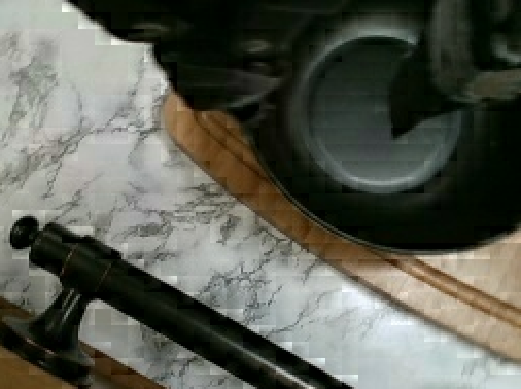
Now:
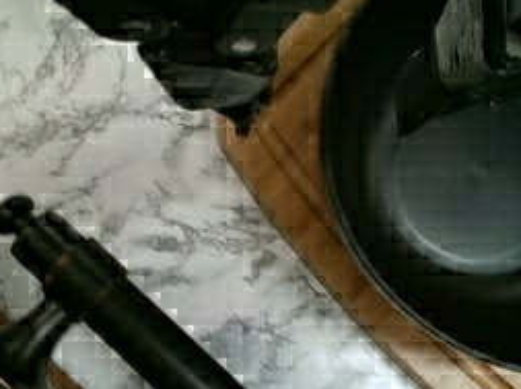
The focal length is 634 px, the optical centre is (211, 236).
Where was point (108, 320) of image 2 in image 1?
[115, 292]
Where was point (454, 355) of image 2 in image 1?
[391, 258]
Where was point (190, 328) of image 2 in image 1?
[184, 290]
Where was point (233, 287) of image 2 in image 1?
[210, 250]
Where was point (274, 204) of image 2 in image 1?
[226, 176]
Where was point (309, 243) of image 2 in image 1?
[261, 201]
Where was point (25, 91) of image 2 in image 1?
[5, 136]
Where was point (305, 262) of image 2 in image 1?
[262, 216]
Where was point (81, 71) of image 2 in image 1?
[45, 108]
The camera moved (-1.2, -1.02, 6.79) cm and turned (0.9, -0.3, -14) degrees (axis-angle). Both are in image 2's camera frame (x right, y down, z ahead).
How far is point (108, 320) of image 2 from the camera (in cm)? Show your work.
In image 1: (115, 292)
Lens distortion: small
Corrected for the turn = (115, 292) rotated by (-0.9, 0.3, 14) degrees = (106, 277)
Shift in y = 277 - 320 = -43 px
Pixels from centre = 277 - 236 = 41 px
Depth = (focal length × move down - pixels from centre × move ahead) / shift = (634 × (-1.02) - 41 × 6.79) / (-43) = (-646.68 - 278.39) / (-43) = -925.07 / (-43) = 21.5 cm
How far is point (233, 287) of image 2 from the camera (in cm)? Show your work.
In image 1: (210, 250)
Lens distortion: small
Corrected for the turn = (210, 250) rotated by (-0.9, 0.3, 14) degrees = (209, 260)
Shift in y = 260 - 287 = -27 px
Pixels from centre = 260 - 236 = 24 px
Depth = (focal length × move down - pixels from centre × move ahead) / shift = (634 × (-1.02) - 24 × 6.79) / (-27) = (-646.68 - 162.96) / (-27) = -809.64 / (-27) = 30.0 cm
